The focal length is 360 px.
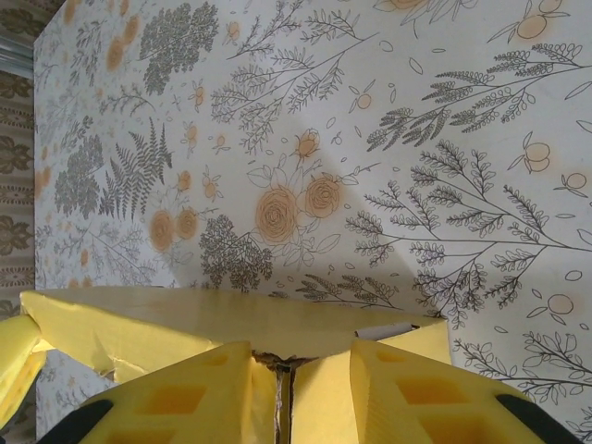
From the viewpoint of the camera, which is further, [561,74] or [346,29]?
[346,29]

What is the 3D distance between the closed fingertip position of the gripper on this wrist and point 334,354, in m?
0.009

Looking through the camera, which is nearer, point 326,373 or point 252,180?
point 326,373

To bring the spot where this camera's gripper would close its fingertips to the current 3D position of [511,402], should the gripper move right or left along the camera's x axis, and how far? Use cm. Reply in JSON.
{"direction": "right", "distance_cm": 3.5}

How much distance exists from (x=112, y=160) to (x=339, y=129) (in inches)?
12.06

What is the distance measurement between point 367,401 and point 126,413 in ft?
0.151

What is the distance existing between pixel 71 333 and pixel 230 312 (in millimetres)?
75

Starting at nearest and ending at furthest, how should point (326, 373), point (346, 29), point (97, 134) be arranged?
point (326, 373) < point (346, 29) < point (97, 134)

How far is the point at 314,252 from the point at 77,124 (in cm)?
42.5

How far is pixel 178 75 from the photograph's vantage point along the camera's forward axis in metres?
0.344

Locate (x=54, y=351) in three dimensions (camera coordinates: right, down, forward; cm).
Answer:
(-34.3, 18.2, 50.0)

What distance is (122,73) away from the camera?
413 millimetres

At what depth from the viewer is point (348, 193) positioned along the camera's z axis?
0.227 meters

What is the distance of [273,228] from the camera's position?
263 millimetres

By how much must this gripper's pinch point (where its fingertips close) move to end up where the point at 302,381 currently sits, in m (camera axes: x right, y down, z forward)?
(0.000, 0.003, -0.006)

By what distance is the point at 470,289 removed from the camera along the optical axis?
18.1cm

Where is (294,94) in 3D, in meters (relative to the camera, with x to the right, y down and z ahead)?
(-0.003, -0.090, 0.256)

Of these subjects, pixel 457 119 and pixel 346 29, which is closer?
pixel 457 119

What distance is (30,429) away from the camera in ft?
1.897

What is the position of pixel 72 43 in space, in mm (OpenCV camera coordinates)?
(-323, -255, 510)

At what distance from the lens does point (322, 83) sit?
0.796 feet

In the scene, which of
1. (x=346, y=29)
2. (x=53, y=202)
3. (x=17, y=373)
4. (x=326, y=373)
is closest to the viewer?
(x=326, y=373)

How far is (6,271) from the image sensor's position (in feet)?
1.944

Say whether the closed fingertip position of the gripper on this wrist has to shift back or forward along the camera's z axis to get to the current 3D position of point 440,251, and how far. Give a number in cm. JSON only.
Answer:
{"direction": "forward", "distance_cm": 9.8}

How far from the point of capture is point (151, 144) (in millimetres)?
369

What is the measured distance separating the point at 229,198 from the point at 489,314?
0.201 meters
